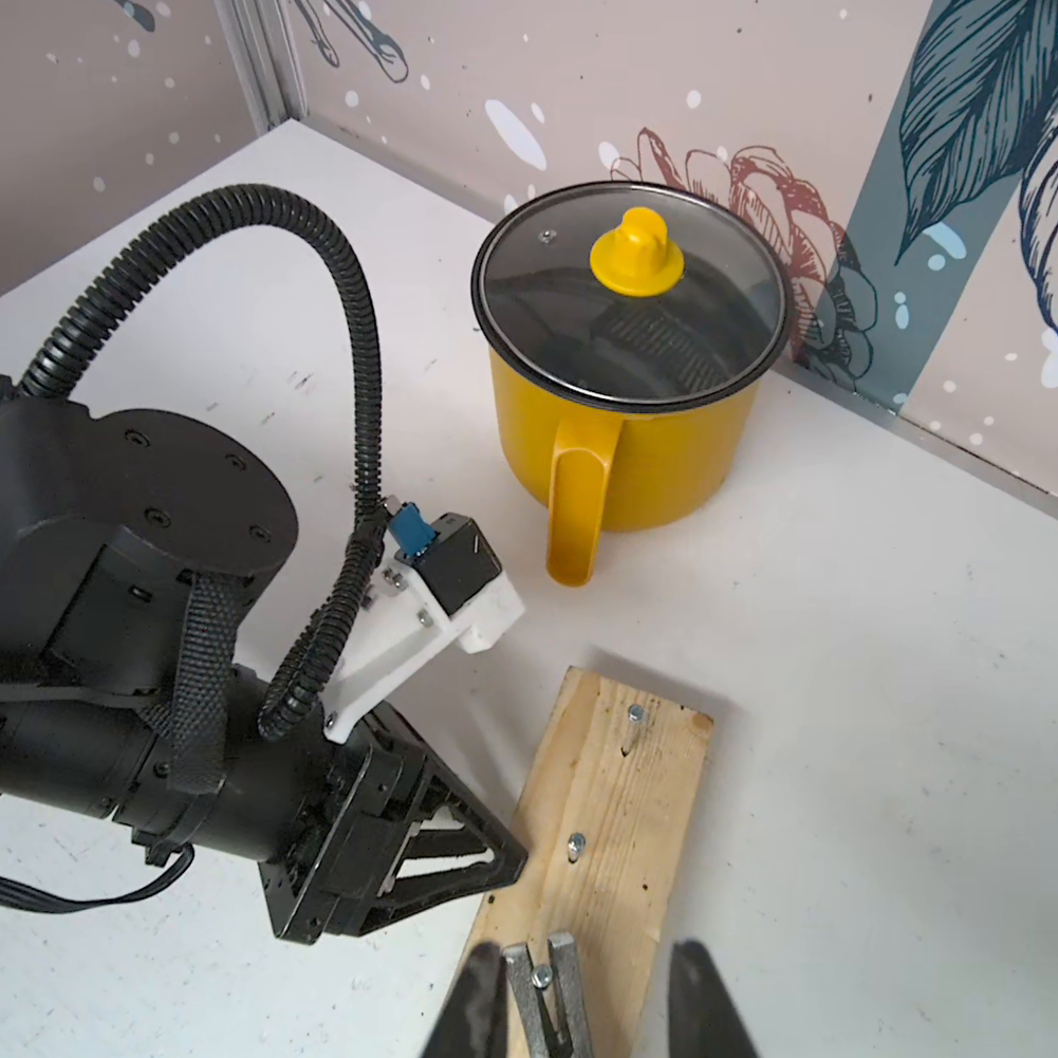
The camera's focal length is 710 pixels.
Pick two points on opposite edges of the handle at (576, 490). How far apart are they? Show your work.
True size ≈ 9.4 cm
Edge pixels: (558, 582), (592, 410)
Size in the image = √((592 - 558)² + (582 - 410)²) = 175 px
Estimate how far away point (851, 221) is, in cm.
47.9
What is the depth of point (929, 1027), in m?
0.334
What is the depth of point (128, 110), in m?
0.603
